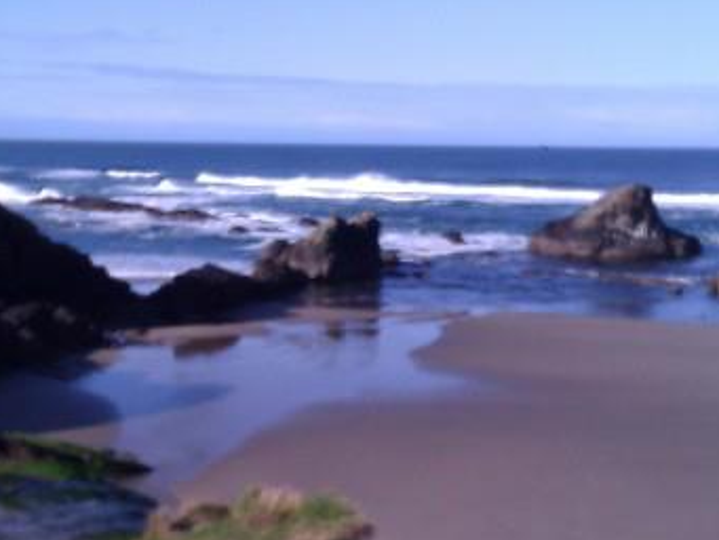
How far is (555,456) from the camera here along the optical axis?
15.5m

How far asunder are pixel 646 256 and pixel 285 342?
19.3 meters

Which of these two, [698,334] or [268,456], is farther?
[698,334]

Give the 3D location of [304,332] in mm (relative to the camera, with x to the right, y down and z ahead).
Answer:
(-991, 1129, 25661)

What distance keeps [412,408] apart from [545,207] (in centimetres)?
4292

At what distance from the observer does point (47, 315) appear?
22.8 meters

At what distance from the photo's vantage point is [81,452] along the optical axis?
1526 cm

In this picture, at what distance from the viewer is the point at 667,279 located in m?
35.7

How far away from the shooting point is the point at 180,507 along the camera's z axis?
13.2 meters

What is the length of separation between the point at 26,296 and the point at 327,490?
12646 millimetres

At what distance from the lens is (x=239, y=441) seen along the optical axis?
16.4 metres

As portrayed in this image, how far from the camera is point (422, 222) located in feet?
173

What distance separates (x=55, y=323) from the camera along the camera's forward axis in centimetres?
2281

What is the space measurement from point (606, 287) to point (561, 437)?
17757mm

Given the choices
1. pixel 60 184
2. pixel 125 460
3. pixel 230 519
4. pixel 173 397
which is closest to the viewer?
pixel 230 519

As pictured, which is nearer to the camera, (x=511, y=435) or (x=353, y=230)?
(x=511, y=435)

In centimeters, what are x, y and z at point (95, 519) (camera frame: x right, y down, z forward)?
(-242, 229, 1296)

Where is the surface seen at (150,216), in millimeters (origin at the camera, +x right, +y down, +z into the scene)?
(-7372, -1884, 50401)

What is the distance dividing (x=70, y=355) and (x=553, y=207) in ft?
133

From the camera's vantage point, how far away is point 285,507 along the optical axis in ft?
38.6

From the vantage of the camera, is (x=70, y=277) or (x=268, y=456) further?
(x=70, y=277)

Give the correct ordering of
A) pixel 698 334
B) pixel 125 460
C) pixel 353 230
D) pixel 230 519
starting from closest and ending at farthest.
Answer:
pixel 230 519 < pixel 125 460 < pixel 698 334 < pixel 353 230

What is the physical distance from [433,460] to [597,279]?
69.1 feet
